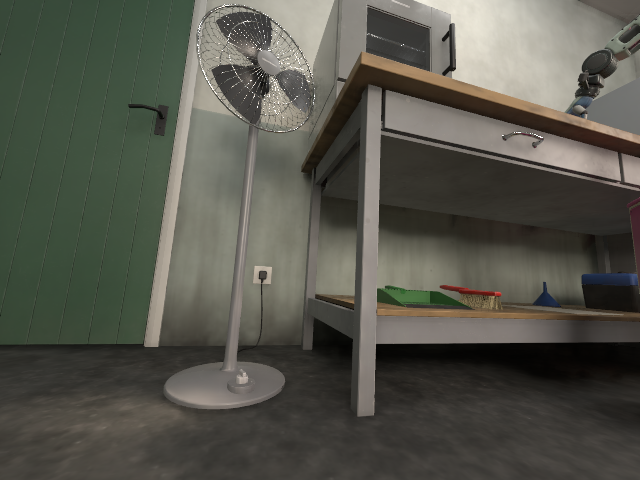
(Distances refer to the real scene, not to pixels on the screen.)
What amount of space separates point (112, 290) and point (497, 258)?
2058 millimetres

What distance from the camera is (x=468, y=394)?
0.796 metres

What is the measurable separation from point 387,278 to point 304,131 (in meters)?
0.910

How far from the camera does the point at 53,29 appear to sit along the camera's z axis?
1176 millimetres

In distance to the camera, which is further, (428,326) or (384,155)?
(384,155)

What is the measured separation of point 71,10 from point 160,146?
28.16 inches

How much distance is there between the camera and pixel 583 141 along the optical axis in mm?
974

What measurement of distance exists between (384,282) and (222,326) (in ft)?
2.753

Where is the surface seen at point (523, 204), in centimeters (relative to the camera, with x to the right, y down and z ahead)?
(97.6, -17.0, 128.5)

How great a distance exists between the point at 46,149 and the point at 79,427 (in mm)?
1157

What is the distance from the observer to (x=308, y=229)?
4.312ft

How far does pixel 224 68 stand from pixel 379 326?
860 millimetres

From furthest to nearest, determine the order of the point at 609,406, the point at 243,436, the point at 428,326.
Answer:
the point at 609,406
the point at 428,326
the point at 243,436

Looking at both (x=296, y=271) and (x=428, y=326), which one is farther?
(x=296, y=271)

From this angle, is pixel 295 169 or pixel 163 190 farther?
pixel 295 169

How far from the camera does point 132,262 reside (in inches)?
44.96

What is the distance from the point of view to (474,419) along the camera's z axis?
0.645 metres

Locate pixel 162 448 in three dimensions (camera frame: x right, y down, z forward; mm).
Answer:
(-278, 368, 474)

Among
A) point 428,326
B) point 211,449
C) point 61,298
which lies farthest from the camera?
point 61,298

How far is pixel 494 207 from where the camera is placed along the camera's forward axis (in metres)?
1.356

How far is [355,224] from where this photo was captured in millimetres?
1448

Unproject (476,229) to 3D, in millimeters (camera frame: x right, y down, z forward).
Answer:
(974, -65, 1669)

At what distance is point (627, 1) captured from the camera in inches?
89.69
